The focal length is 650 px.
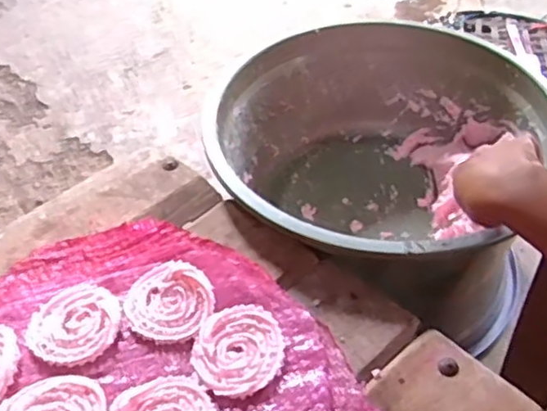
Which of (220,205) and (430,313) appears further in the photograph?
(430,313)

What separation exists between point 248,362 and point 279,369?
0.088 feet

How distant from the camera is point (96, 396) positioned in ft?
1.781

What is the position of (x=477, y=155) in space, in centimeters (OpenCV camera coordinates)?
(18.2, -4.5, 56.1)

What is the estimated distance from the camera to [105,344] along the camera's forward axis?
58.0cm

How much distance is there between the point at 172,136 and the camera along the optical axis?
131.4 cm

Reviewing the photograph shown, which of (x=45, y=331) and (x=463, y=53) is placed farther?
(x=463, y=53)

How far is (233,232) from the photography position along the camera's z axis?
0.674 meters

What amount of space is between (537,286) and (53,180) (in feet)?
3.020

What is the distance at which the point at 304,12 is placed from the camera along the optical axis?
1.648m

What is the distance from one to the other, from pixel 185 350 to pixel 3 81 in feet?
3.796

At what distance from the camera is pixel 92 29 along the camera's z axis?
5.357ft

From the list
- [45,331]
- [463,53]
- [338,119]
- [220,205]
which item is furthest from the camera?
[338,119]

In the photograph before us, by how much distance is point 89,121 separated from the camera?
1.381 m

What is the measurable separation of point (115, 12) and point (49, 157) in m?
0.538

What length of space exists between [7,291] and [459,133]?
615 mm

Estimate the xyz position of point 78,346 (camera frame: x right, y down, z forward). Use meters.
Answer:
(-0.161, 0.118, 0.579)

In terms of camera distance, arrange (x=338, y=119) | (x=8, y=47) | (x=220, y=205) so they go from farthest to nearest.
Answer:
(x=8, y=47) → (x=338, y=119) → (x=220, y=205)

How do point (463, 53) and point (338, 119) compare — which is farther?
point (338, 119)

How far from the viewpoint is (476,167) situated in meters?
0.532

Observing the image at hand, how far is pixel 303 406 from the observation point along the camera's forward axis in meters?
0.523

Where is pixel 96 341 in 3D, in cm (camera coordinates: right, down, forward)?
(-14.8, 11.5, 58.1)

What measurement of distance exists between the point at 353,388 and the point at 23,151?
1.014 metres
